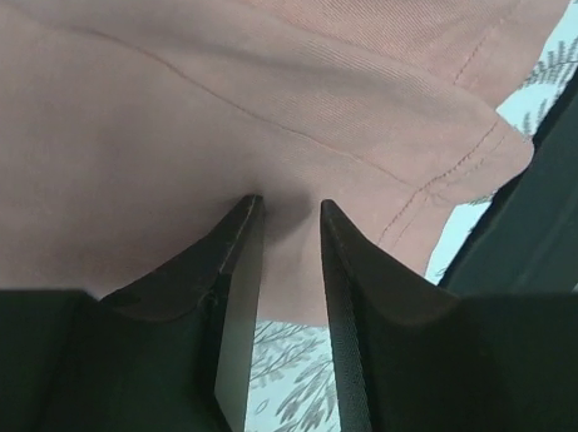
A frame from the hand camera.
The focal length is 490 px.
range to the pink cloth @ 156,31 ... 11.4 centimeters
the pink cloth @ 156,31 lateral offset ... Left 3.0 centimeters
